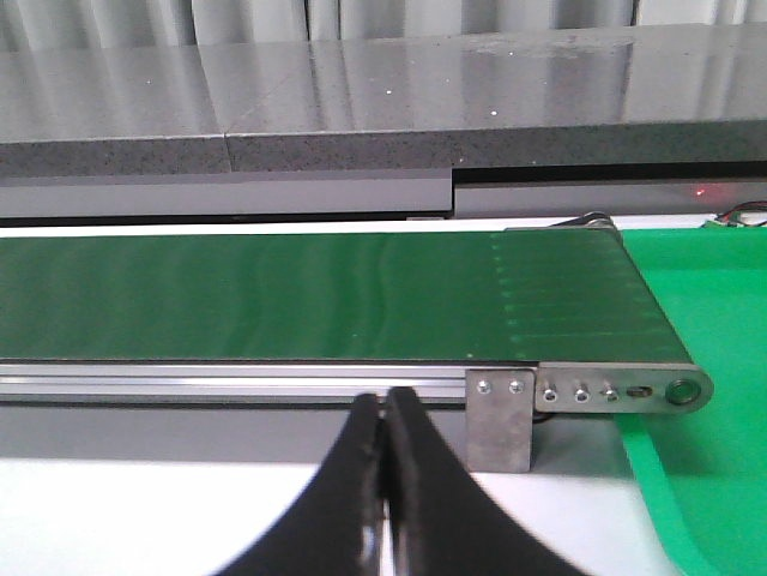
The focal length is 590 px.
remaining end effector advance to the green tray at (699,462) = 6.4 inches
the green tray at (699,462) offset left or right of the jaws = 6.5 inches right
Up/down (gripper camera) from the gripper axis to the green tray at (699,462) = down
